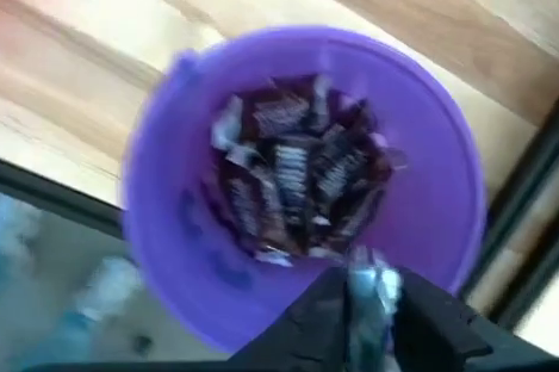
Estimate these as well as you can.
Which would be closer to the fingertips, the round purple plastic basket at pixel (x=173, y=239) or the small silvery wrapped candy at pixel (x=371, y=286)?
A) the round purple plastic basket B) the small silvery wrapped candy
B
